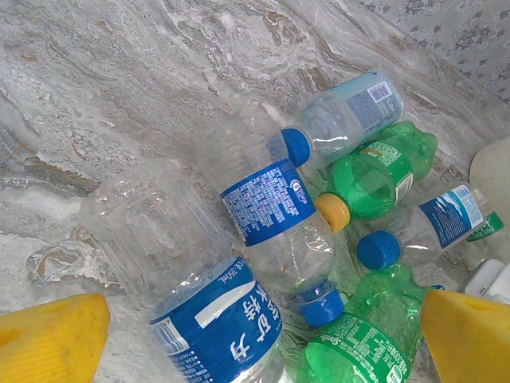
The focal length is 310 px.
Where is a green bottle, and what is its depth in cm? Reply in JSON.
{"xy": [369, 179], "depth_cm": 24.8}
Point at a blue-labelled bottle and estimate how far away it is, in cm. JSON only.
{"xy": [245, 163], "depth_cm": 19.7}
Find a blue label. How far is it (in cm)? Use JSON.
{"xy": [224, 329], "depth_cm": 15.2}
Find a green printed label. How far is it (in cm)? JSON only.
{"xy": [360, 342], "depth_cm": 19.5}
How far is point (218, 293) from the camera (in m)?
0.156
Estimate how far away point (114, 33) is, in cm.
24.8
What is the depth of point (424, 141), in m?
0.293
